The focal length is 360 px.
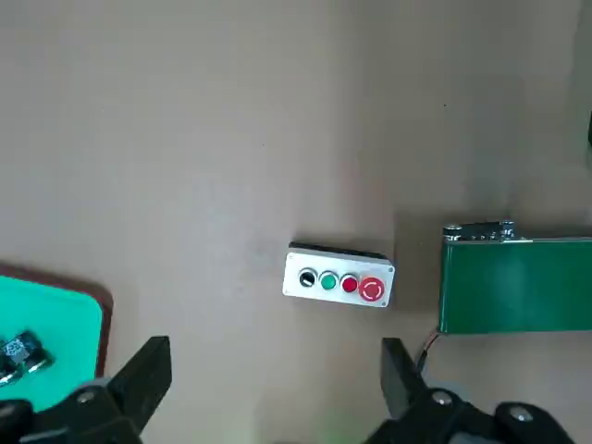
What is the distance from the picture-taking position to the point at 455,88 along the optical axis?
1.867 ft

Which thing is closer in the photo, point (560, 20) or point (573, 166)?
point (560, 20)

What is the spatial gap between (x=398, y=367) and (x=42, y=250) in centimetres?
70.3

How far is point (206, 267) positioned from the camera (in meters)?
0.632

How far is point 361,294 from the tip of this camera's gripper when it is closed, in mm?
408

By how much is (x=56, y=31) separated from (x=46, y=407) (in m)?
0.671

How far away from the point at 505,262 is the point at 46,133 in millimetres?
769

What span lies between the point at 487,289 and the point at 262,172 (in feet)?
1.343

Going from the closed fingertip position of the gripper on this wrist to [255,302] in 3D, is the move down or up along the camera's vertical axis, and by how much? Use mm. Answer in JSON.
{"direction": "down", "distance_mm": 84}

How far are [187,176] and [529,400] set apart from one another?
760 mm

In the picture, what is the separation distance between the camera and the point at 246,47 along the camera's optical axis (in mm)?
558

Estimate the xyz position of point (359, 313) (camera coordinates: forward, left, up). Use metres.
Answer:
(0.648, -0.112, -0.155)

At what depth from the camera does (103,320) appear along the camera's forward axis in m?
0.632

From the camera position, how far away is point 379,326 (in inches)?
25.70

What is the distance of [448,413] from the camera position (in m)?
0.089

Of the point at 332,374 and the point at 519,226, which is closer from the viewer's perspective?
the point at 519,226

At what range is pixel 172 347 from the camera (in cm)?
66.3

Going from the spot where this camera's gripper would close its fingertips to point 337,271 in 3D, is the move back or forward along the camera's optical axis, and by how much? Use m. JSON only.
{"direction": "forward", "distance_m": 0.404}

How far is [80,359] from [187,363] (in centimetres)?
19.6

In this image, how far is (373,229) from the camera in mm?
617

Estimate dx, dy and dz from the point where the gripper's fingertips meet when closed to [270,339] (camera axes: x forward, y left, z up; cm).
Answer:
(50.3, 4.1, -15.7)

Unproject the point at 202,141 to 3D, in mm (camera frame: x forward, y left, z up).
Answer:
(588, 156, 141)

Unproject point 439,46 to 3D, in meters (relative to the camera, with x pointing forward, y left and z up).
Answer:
(0.557, -0.222, 0.282)

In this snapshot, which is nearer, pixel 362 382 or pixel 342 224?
pixel 342 224

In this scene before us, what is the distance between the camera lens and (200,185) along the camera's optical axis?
603 mm
